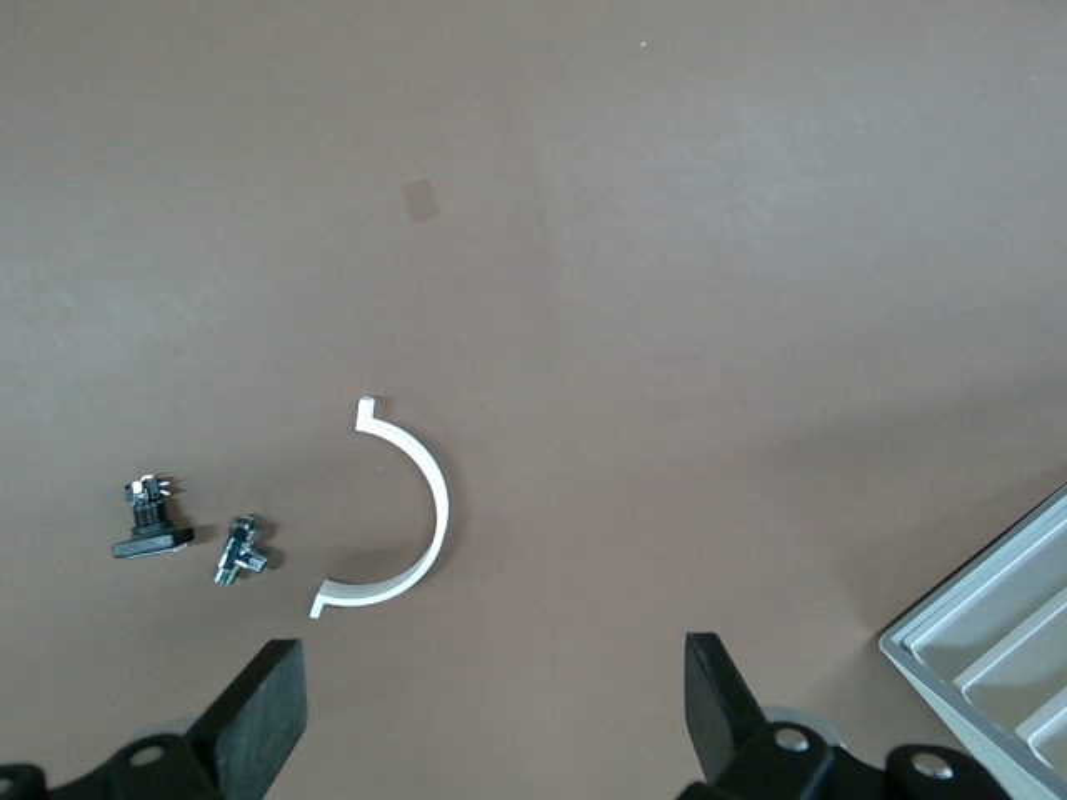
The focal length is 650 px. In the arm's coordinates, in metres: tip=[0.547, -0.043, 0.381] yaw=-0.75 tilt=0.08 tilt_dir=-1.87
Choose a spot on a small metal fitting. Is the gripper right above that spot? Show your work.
Small metal fitting: at (239, 557)
Spot straight below the gripper: (511, 409)
Offset right in the image ≈ -0.230 m
Offset up in the image ≈ -0.117 m
Image right, in the arm's axes = (cos(yaw), sin(yaw)) = (cos(-0.75), sin(-0.75)) = (0.732, -0.682)
Image up, in the arm's axes = (-sin(yaw), cos(yaw)) = (0.682, 0.732)
Move = offset right × image right + offset up × image up = -0.230 × (0.732, -0.682) + (-0.117) × (0.682, 0.732) = (-0.248, 0.071) m
Goal = tip + move = (0.547, -0.043) + (-0.248, 0.071) = (0.299, 0.028) m
Length of the move = √((-0.248)² + 0.071²) = 0.258 m
Lined up (within 0.02 m)? 0.258 ≥ 0.02, so no
